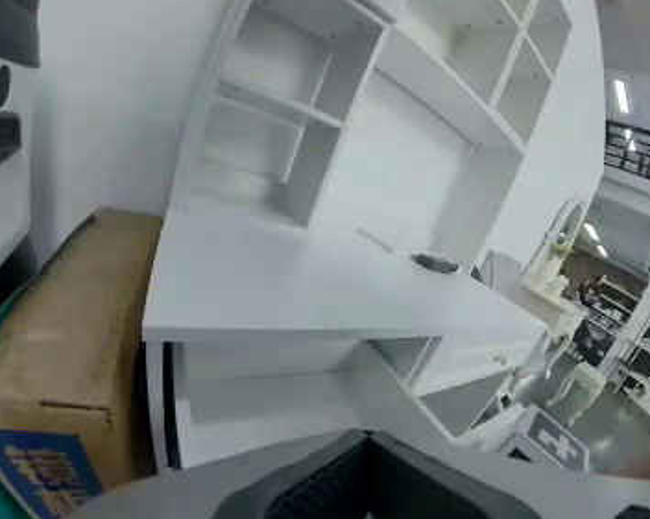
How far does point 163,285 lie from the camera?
26.7cm

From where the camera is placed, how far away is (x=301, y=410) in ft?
1.349

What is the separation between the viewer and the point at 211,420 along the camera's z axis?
1.136ft

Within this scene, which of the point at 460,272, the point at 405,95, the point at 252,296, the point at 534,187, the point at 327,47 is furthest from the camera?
the point at 534,187

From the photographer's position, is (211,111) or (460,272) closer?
(211,111)

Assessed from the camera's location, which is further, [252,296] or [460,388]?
[460,388]

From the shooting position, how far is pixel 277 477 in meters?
0.062

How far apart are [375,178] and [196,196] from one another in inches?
23.42

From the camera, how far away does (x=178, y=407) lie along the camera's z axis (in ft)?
0.889

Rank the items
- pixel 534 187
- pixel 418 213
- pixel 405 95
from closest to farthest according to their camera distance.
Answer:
pixel 405 95
pixel 418 213
pixel 534 187

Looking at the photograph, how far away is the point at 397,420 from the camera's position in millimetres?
405

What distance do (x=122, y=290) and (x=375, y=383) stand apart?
1.433 feet

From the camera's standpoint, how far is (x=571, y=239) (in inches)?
76.11

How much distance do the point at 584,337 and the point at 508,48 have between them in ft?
17.024

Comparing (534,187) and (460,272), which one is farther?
(534,187)

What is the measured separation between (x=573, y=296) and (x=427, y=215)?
5589 millimetres

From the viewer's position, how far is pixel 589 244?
4149 mm

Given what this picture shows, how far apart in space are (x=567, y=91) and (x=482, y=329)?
183.5cm

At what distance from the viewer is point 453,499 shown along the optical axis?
48 millimetres

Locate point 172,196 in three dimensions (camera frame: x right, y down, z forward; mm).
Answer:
(-289, -121, 506)

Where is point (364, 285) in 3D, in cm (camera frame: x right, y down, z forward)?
(6.6, 4.3, 46.2)

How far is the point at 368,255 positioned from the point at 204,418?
0.489m

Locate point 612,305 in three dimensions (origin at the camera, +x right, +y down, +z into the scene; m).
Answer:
(5.109, 0.713, 3.353)
